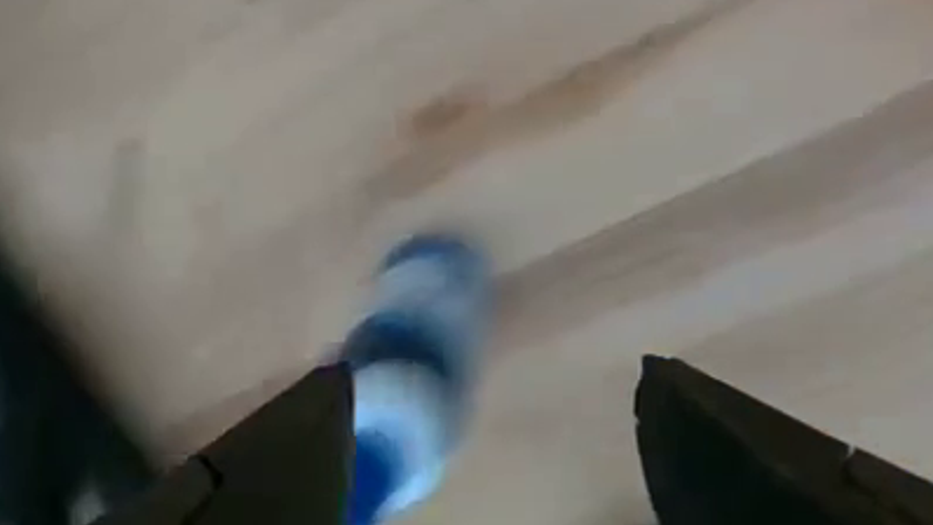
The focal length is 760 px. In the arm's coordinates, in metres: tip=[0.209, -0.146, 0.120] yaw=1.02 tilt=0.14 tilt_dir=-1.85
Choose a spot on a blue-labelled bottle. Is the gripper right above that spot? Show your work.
Blue-labelled bottle: at (409, 355)
Spot straight below the gripper: (514, 146)
Error right in the picture: about -0.021 m
Error up in the picture: about -0.029 m
Picture right, in the arm's axes = (cos(yaw), sin(yaw)) = (cos(1.02), sin(1.02)) = (0.523, 0.852)
Picture up, in the arm's axes = (-sin(yaw), cos(yaw)) = (-0.852, 0.523)
Move = error right * picture right + error up * picture up = -0.021 * (0.523, 0.852) + (-0.029) * (-0.852, 0.523) = (0.014, -0.033) m
Goal = tip + move = (0.209, -0.146) + (0.014, -0.033) = (0.223, -0.179) m
Length of the move = sqrt(0.014^2 + (-0.033)^2) = 0.036 m
Lined up (within 0.02 m)? 0.036 >= 0.02, so no
